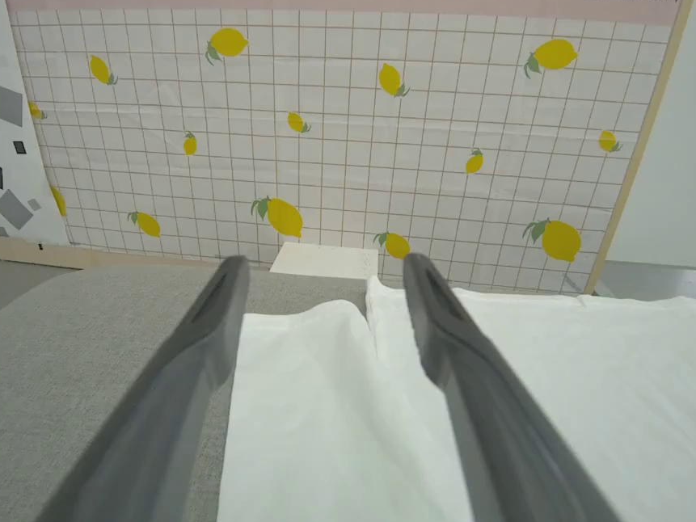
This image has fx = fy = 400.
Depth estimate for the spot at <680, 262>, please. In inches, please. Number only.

42.9

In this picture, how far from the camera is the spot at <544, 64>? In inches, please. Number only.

28.6

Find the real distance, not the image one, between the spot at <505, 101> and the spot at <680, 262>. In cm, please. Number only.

72.0

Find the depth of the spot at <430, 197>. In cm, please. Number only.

86.3

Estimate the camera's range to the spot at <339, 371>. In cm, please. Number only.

27.3

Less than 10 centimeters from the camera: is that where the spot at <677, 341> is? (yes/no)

No.

